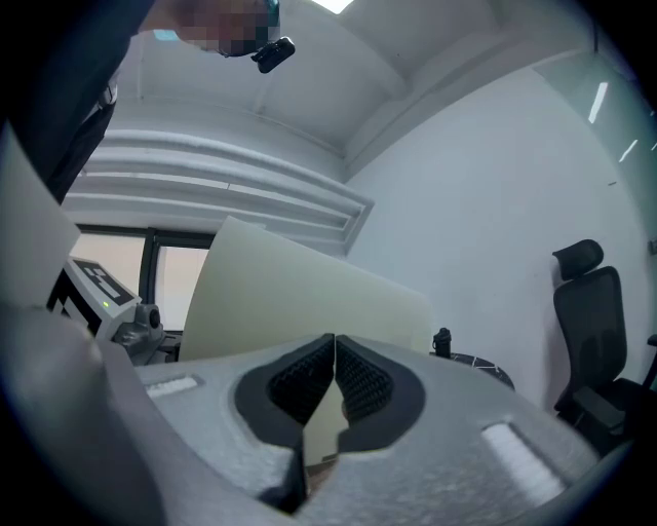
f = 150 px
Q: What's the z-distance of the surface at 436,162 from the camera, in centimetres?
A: ~100.1 cm
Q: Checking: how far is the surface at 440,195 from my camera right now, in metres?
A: ~0.992 m
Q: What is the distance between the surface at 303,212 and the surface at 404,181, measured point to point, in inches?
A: ~41.1 in
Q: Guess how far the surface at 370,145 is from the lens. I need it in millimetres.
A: ~1634 mm
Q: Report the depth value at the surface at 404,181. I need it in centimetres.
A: ~125.2 cm
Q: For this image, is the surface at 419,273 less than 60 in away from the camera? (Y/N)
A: Y
